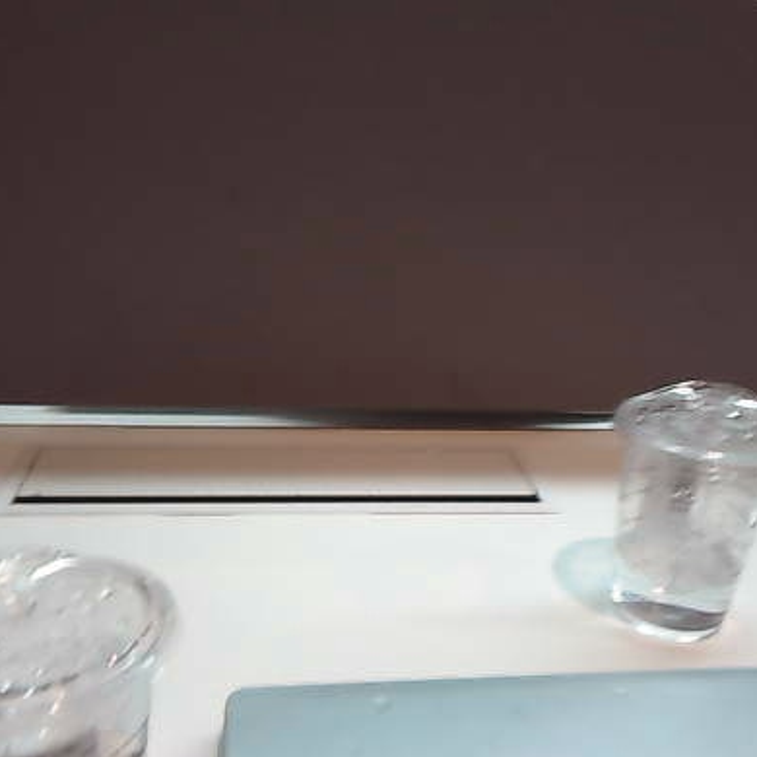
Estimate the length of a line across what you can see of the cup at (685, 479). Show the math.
Actual size: about 14.9 cm
Edge pixels: (623, 619), (728, 385)
Size in the image = sqrt((728 - 623)^2 + (619 - 385)^2) = 256 px
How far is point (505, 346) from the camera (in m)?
0.75
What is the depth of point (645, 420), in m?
0.48
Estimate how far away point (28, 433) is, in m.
0.72
